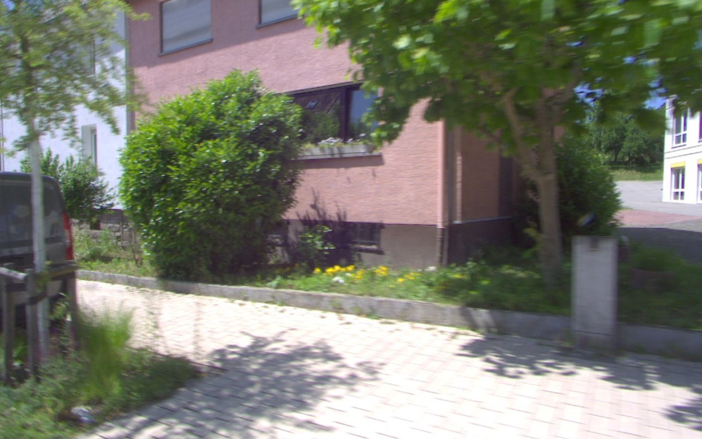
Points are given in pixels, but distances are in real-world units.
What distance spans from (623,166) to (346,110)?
81.7 meters

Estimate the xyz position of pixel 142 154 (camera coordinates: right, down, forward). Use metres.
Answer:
(-3.35, -1.00, 7.42)

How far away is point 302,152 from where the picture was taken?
8859mm

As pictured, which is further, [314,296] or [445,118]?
[314,296]

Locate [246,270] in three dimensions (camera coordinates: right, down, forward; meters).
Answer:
(-1.79, 0.84, 8.03)

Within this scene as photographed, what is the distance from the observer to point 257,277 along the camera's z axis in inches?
292

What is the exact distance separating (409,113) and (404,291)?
2073 millimetres

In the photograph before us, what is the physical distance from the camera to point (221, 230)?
7.20 meters

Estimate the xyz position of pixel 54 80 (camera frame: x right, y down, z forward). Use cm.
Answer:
(-218, -98, 335)

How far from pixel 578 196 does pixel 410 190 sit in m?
4.17

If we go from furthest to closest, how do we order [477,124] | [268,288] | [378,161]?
[378,161] > [268,288] > [477,124]

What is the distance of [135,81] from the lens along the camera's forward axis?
10.9 feet

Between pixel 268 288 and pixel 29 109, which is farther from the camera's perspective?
pixel 268 288

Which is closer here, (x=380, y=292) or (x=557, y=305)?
(x=557, y=305)

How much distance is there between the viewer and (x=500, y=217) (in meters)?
9.63

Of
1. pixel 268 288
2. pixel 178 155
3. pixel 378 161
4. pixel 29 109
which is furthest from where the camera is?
pixel 378 161

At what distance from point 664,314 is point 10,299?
235 inches

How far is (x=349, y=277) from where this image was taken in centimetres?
671

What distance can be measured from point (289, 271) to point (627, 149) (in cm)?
7881

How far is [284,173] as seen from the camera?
7606 millimetres

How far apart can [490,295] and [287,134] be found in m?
4.25

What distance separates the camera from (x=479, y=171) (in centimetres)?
846

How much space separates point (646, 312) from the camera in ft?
15.5
